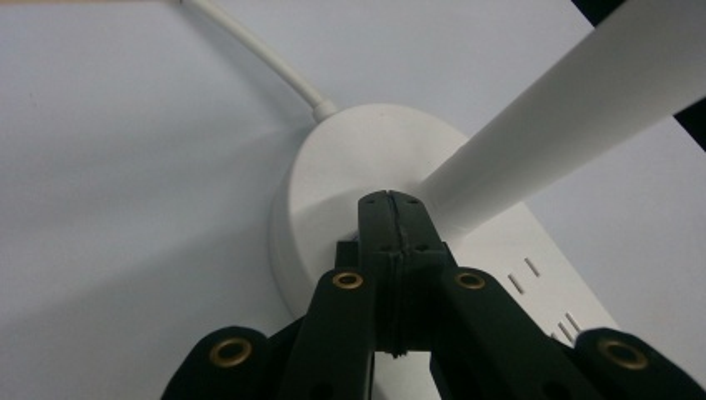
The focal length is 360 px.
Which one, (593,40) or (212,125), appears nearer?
(593,40)

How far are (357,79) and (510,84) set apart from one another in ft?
0.411

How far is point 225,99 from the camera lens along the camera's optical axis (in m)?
0.151

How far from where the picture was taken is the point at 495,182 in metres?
0.092

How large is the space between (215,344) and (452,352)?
4.2cm

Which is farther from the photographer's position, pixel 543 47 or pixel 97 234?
pixel 543 47

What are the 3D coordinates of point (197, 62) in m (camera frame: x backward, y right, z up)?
(-0.153, -0.066, 0.059)

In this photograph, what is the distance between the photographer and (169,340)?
105 millimetres

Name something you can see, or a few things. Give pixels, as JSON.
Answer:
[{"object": "white cord", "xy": [258, 47]}]

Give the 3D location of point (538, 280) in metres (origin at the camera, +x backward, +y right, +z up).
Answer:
(-0.134, 0.069, -0.030)

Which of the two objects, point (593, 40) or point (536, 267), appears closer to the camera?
point (593, 40)

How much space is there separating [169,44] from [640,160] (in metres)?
0.331

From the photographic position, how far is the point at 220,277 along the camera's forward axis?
11.9 cm

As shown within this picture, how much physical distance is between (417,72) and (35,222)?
19.0 centimetres

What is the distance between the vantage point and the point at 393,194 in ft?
0.320

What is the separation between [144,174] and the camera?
0.123 meters

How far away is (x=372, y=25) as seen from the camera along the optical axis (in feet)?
0.712

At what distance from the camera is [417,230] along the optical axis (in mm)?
82
